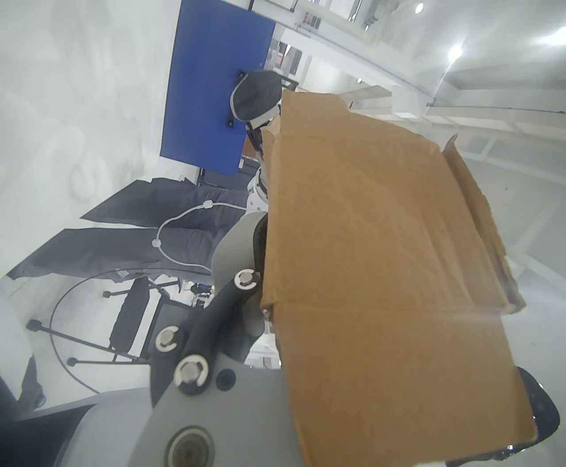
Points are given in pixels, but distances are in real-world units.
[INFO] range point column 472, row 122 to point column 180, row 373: 689 cm
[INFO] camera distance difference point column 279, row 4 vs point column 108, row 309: 270 cm
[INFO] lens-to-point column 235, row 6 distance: 47 cm
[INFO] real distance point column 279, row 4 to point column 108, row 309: 658 cm
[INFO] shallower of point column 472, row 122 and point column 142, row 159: point column 142, row 159
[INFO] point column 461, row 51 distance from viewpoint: 395 cm
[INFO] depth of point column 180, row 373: 6 cm
